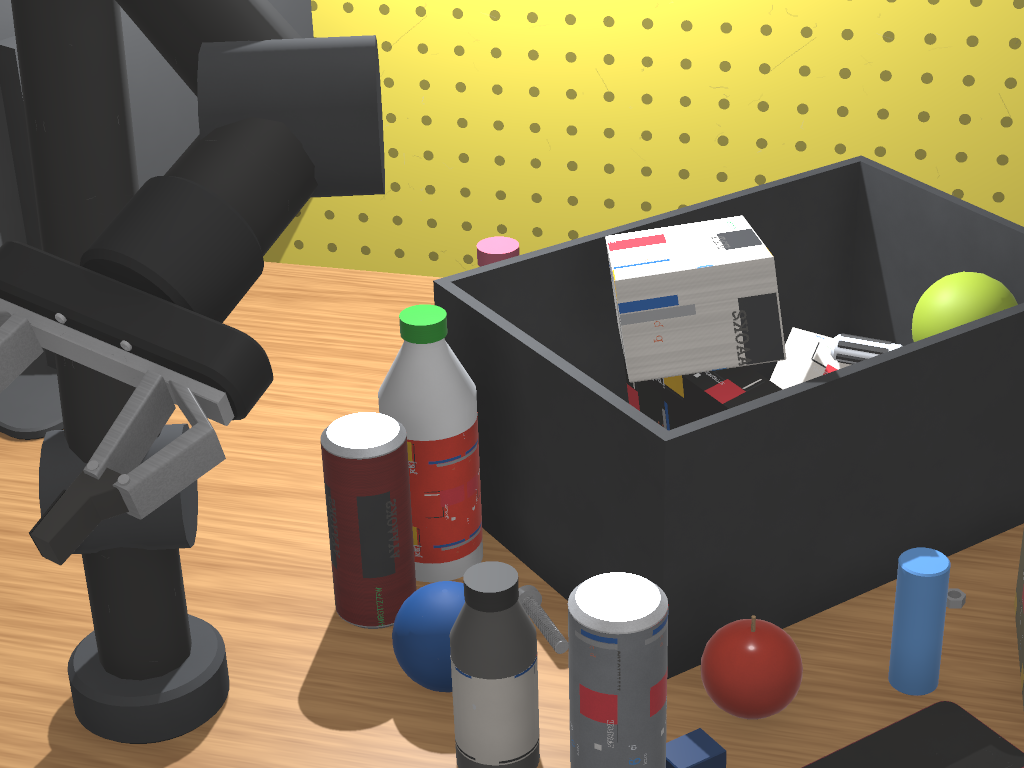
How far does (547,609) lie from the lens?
1.19m

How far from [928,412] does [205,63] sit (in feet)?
1.83

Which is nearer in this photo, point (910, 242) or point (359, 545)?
point (359, 545)

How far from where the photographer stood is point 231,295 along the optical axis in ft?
2.54

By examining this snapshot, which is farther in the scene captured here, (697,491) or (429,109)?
(429,109)

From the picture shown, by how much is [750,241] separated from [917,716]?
31.2 centimetres

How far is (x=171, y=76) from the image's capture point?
1.51m

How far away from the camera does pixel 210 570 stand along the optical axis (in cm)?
124.3

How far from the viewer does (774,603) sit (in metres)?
1.15

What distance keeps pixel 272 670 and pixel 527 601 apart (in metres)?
0.17

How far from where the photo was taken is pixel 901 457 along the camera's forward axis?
3.821 ft

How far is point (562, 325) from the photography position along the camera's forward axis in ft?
4.28

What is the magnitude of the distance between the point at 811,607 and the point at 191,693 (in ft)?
1.29

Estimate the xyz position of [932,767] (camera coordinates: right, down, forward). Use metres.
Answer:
(0.236, 0.216, 1.036)

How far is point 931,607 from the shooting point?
3.522 feet

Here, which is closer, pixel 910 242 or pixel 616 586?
pixel 616 586

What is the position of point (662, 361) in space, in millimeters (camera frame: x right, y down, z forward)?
(92, -14, 1127)
